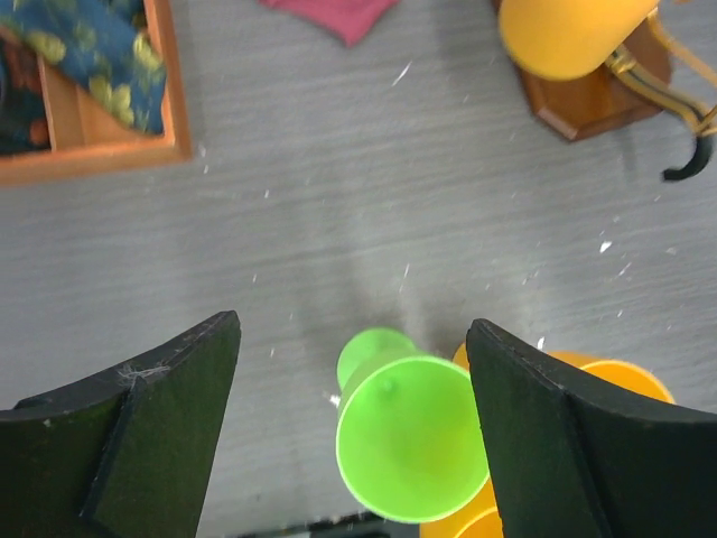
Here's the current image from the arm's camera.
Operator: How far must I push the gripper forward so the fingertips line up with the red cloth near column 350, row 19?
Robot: 321 millimetres
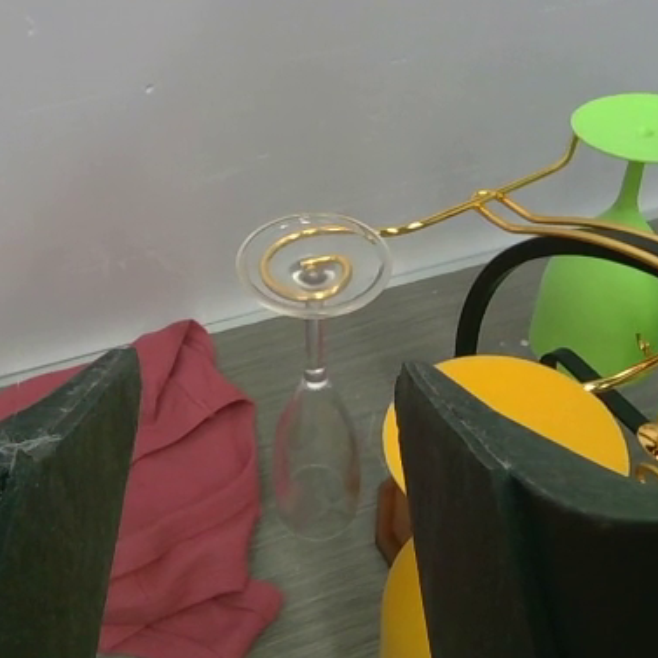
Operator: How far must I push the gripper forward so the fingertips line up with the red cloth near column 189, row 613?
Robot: 36 millimetres
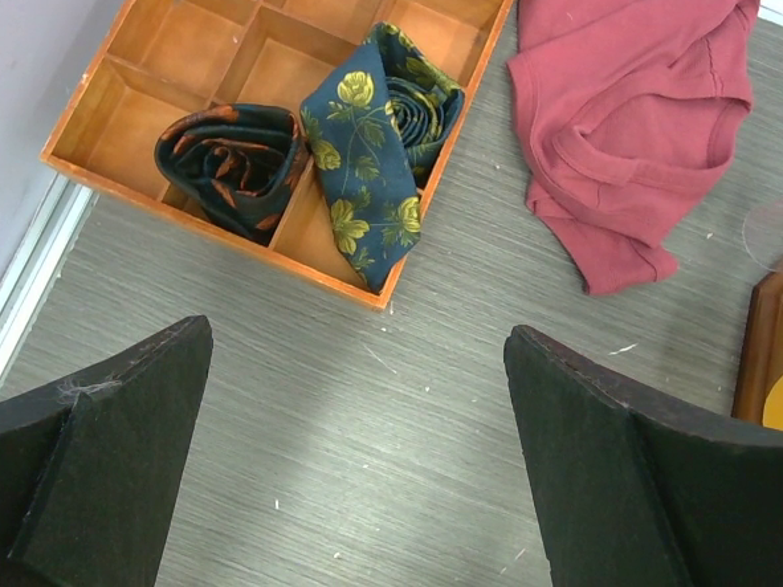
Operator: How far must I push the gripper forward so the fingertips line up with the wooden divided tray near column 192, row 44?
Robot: 325 millimetres
